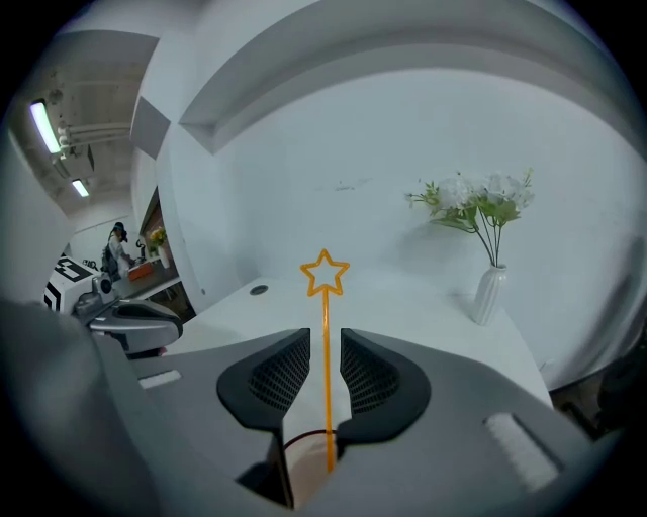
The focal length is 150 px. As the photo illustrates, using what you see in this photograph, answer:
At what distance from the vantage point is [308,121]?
332mm

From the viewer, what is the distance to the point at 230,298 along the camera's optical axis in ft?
1.53

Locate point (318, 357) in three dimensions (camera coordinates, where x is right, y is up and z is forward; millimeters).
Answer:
(-11, -181, 241)

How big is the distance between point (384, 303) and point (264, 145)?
587mm

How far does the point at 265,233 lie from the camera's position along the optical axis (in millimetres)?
526

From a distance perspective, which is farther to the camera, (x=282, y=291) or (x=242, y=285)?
(x=242, y=285)

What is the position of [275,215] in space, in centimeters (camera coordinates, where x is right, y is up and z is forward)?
(-16.3, 13.3, 48.1)

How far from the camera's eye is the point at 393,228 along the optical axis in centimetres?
34.4

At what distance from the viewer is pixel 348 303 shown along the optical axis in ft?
1.25

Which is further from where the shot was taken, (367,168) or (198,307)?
(198,307)

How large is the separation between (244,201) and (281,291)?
0.36m

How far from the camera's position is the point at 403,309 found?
324mm

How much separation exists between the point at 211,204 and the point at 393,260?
28.97 inches

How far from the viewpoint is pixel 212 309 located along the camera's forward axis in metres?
0.41

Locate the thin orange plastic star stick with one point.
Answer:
(327,302)

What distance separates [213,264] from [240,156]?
1.518 feet

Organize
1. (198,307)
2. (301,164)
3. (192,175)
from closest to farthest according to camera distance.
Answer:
(301,164), (192,175), (198,307)

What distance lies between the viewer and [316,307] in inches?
14.99
